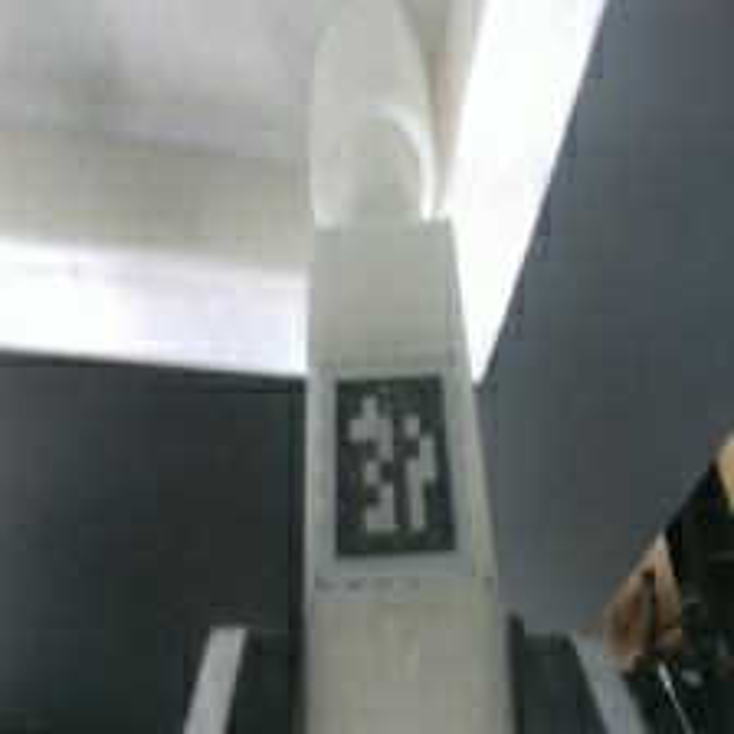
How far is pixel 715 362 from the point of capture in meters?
0.23

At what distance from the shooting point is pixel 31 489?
0.23 m

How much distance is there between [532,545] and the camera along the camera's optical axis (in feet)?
0.97

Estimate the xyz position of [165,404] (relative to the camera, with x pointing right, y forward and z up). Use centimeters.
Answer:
(-8.4, 21.2, -1.0)

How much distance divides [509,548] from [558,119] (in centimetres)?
19.5

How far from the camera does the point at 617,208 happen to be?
7.21 inches

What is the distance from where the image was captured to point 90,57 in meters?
0.14

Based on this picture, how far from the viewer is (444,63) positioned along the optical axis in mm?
138

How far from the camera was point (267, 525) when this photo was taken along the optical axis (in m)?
0.27

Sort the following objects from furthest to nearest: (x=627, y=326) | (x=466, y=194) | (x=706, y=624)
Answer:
(x=706, y=624), (x=627, y=326), (x=466, y=194)

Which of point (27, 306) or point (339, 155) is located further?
point (27, 306)

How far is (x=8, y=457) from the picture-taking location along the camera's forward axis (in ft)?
0.71

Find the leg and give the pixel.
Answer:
(394, 460)

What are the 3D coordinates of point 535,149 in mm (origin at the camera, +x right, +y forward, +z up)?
(41, 131, 30)

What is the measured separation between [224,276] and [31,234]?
48mm

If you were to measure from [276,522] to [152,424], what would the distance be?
0.07m

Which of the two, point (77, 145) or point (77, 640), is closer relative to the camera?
point (77, 145)

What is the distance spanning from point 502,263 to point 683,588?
576 mm
